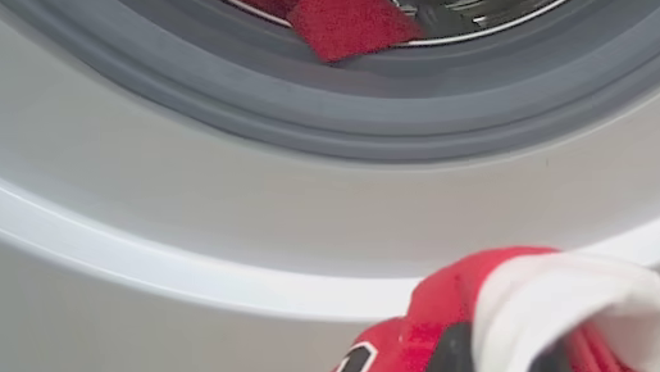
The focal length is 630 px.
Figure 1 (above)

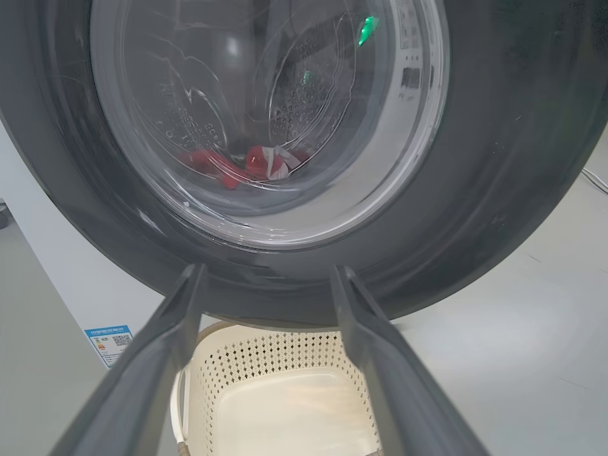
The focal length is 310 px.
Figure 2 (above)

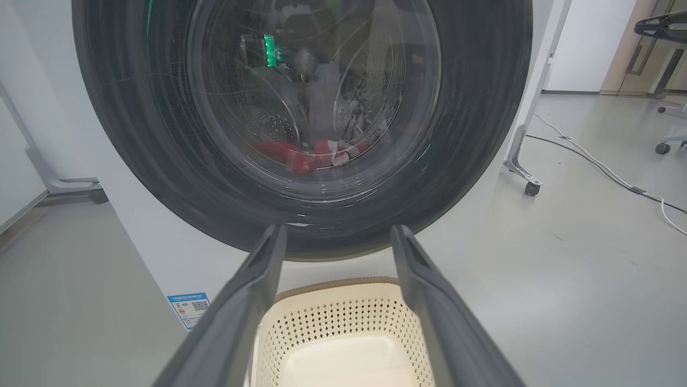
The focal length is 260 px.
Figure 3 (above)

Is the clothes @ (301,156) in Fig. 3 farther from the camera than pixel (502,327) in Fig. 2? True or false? false
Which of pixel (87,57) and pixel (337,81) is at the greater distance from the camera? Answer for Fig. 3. pixel (337,81)
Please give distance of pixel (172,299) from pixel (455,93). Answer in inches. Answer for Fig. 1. ~5.7 in
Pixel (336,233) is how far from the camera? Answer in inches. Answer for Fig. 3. ~14.5 in
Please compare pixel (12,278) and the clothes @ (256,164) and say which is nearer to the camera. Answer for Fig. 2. the clothes @ (256,164)
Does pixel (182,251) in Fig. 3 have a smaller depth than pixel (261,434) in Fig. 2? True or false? true
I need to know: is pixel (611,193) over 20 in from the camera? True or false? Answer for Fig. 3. true
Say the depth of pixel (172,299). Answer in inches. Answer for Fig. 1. ~11.1 in
